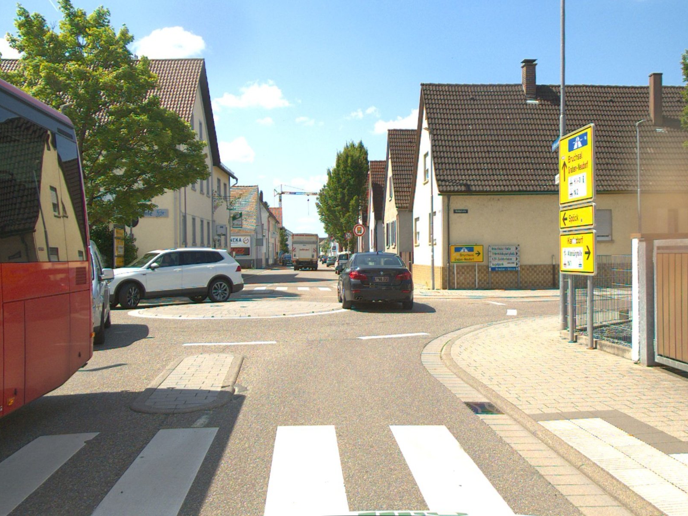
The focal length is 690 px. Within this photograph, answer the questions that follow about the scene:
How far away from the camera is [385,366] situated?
9.41 m

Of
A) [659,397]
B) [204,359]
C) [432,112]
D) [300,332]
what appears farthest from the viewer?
[432,112]

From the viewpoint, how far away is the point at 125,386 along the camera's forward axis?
8393 millimetres

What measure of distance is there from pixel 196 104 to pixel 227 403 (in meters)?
41.7

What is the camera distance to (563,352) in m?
10.3

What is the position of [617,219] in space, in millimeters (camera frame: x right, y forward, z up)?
(11521, 28723, 1525)

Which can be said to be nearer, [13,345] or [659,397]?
[13,345]

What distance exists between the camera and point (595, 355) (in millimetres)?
9829

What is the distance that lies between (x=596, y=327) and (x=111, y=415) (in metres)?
9.02

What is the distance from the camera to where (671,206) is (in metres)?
28.8

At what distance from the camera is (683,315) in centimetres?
828

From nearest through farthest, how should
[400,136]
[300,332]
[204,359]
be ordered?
[204,359]
[300,332]
[400,136]

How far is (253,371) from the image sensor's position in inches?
359

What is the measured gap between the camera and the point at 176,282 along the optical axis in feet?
68.5

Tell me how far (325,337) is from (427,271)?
19.7m

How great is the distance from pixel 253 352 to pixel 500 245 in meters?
19.1

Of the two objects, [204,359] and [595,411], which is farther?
[204,359]

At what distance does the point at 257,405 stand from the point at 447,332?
23.2 ft

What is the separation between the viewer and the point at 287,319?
51.7ft

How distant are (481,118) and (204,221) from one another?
2384 cm

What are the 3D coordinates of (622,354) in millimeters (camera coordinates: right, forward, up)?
(3995, 9809, -1328)

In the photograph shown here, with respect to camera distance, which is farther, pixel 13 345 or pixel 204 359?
pixel 204 359

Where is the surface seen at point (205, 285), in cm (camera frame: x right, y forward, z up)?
(-422, 2137, -80)
